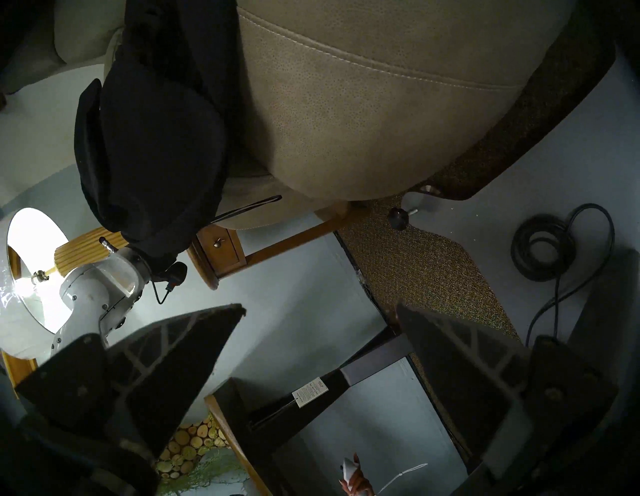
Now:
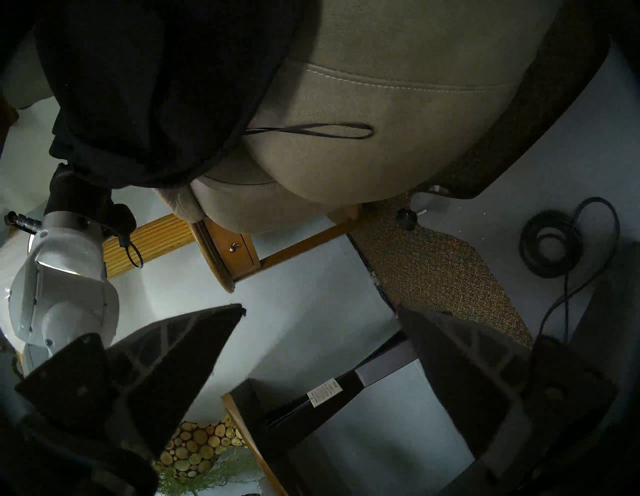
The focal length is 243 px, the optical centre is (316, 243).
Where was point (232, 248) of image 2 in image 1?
[217, 243]
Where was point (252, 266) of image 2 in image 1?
[237, 262]
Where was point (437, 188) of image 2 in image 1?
[429, 188]
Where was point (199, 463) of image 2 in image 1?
[182, 464]
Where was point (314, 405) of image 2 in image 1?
[299, 405]
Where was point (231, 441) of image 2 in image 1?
[214, 442]
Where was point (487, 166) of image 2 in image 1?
[480, 168]
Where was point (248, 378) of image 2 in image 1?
[231, 378]
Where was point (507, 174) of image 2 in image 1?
[502, 177]
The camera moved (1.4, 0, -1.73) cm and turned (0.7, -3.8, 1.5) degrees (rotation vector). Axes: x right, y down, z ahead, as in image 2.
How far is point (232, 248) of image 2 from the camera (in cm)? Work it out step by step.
Same point in image 1: (217, 243)
Lens distortion: small
With the camera's turn undone = (217, 243) rotated by (-0.7, 3.8, -1.5) degrees = (235, 248)
Disparity in x = 235 - 232 = 3 px, too small to triangulate
Depth by eye: about 66.7 cm
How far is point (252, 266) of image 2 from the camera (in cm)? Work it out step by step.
Same point in image 1: (237, 262)
Lens distortion: small
With the camera's turn undone = (237, 262) rotated by (-0.7, 3.8, -1.5) degrees = (255, 266)
Disparity in x = 255 - 252 = 3 px, too small to triangulate
Depth by eye: about 75.5 cm
